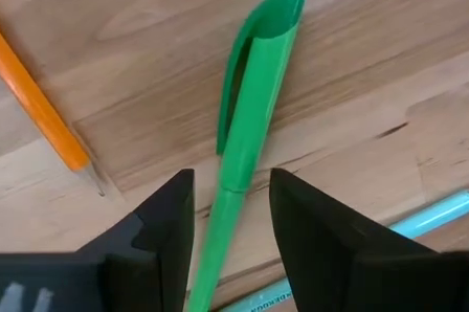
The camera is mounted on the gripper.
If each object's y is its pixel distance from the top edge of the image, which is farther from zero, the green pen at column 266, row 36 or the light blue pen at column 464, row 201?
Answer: the light blue pen
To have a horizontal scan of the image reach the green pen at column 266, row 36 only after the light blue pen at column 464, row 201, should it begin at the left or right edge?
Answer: right
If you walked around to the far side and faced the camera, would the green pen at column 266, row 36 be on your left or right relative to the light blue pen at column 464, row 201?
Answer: right
